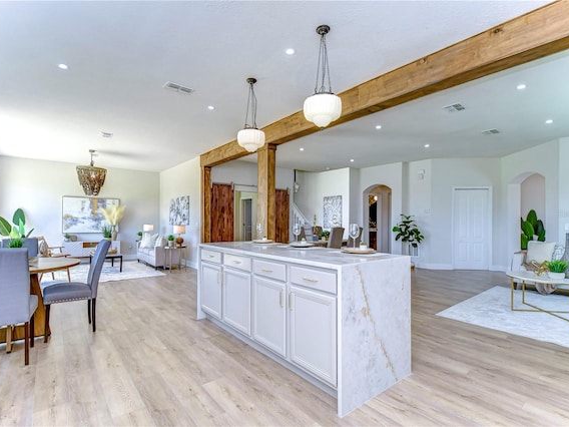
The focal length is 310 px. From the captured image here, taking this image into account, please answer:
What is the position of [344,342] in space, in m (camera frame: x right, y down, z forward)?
(0.39, 0.86, 2.08)

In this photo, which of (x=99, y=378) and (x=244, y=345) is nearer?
(x=99, y=378)

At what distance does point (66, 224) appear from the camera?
8812 millimetres

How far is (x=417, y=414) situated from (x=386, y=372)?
0.35 m

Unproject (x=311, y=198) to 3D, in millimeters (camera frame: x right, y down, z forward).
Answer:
(914, -505, 10814)

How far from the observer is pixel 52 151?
741cm

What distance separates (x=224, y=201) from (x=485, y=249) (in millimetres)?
6812

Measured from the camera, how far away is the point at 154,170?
33.3ft

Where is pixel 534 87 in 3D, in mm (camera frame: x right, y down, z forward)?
(3011, -1517, 3847)

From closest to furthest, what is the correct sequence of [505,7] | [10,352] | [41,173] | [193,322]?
[505,7]
[10,352]
[193,322]
[41,173]

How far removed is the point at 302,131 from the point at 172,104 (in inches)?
74.6

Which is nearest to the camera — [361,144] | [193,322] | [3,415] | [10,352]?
[3,415]

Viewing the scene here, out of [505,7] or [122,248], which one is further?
[122,248]

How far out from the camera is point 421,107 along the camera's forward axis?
4.49 metres

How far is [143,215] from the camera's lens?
10.0 metres

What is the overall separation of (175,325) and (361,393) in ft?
7.93

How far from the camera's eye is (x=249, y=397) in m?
2.22

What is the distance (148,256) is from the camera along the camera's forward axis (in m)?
8.06

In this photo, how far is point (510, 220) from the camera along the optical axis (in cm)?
781

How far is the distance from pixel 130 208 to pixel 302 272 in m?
9.03

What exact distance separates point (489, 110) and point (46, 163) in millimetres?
10524

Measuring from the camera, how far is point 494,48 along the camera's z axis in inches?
103

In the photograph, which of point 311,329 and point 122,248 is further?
point 122,248
